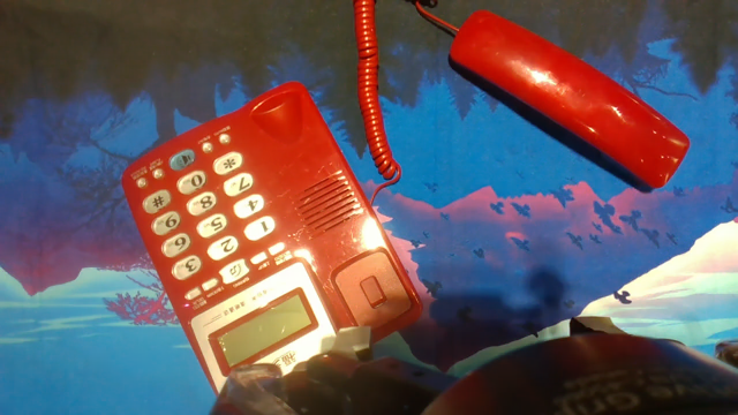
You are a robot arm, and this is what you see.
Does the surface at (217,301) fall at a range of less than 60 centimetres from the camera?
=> Yes.
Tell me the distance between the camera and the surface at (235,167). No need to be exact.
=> 39 centimetres.
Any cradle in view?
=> Yes.
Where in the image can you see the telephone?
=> (249,231)
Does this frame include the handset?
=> Yes.
